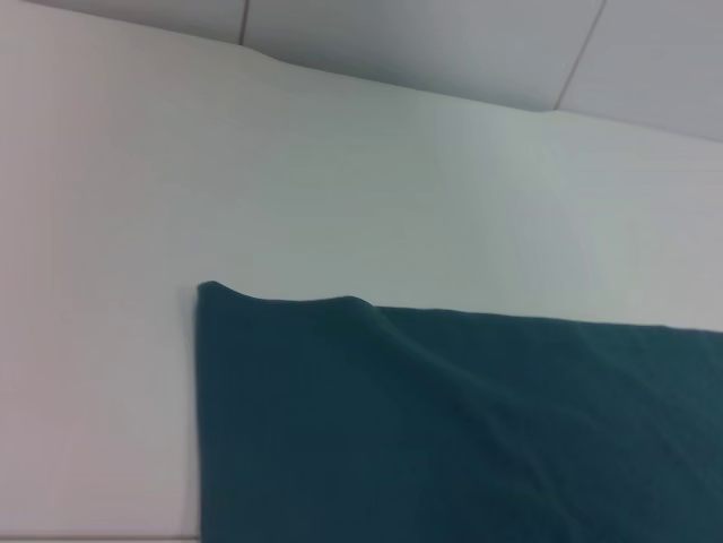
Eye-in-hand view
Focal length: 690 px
Of the pair the surface at (x=404, y=265) and the surface at (x=192, y=104), the one farther out is the surface at (x=192, y=104).
The estimated depth of the surface at (x=432, y=122) from the camera is 707mm.
In this image, the depth of the shirt at (x=452, y=430) is roughly 371mm.
The surface at (x=545, y=313) lies at roughly 483mm from the camera.
Along the camera's viewing axis, the surface at (x=499, y=382) is 411mm out.
The surface at (x=78, y=183) sits 466mm from the camera.
The camera is separated from the surface at (x=546, y=50) by 780mm.
